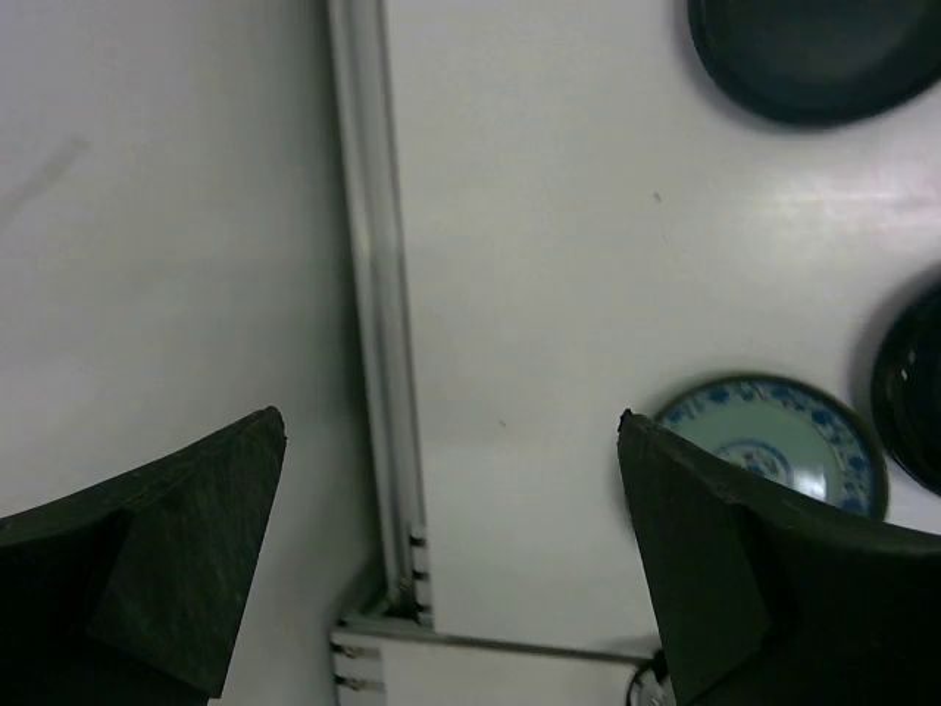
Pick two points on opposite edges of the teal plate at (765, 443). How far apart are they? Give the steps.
Real span: about 12.1 cm
Edge pixels: (689, 389), (884, 474)
Apparent span = sqrt((884 - 689)^2 + (474 - 389)^2) = 213 px
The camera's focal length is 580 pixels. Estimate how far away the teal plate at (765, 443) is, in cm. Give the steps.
Depth = focal length * real span / apparent span = 580 * 12.1 / 213 = 32.9 cm
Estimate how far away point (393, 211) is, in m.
0.40
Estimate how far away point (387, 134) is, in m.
0.39
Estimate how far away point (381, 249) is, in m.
0.42
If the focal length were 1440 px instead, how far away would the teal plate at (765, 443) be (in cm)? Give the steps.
Depth = focal length * real span / apparent span = 1440 * 12.1 / 213 = 81.8 cm
